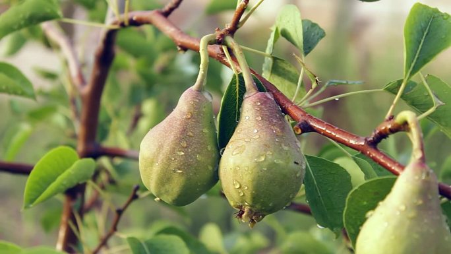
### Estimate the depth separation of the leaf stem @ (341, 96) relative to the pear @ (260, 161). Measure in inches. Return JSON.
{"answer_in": 2.3}

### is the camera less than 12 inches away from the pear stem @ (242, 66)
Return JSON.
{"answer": false}

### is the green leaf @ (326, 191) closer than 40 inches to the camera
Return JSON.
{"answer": true}

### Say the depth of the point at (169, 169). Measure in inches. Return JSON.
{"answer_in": 15.9}

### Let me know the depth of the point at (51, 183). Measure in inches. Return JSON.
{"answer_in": 20.2}

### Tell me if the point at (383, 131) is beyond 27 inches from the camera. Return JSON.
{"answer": false}

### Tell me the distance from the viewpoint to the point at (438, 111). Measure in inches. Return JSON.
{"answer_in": 16.8}

